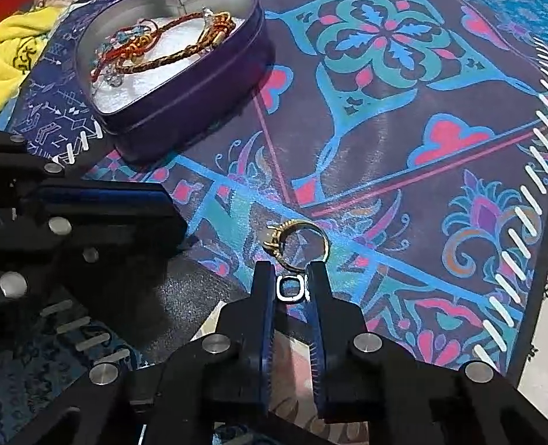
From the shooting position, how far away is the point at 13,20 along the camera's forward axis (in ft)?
1.211

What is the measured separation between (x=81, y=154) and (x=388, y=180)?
143 mm

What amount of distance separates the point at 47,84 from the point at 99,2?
0.298ft

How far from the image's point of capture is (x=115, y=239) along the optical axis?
104 millimetres

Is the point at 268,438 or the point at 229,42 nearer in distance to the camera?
the point at 268,438

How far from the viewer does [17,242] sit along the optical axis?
0.077 m

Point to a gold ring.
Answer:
[299, 238]

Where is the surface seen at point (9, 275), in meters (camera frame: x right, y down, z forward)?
(-0.065, 0.015, 0.071)

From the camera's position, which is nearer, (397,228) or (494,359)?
(494,359)

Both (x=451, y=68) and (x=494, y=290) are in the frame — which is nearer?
(x=494, y=290)

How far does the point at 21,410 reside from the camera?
9.6cm

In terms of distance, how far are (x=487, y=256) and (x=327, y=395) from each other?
0.091 meters

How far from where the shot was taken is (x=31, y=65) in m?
0.382

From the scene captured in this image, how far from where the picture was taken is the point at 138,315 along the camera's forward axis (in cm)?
12.2

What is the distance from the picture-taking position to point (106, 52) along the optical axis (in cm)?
15.9

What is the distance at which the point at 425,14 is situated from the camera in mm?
160

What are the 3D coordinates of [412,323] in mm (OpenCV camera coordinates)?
(48, 36, 116)

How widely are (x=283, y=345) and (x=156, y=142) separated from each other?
97 millimetres

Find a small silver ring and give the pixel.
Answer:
(290, 288)

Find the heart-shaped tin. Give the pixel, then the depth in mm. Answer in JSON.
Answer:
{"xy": [173, 56], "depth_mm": 127}
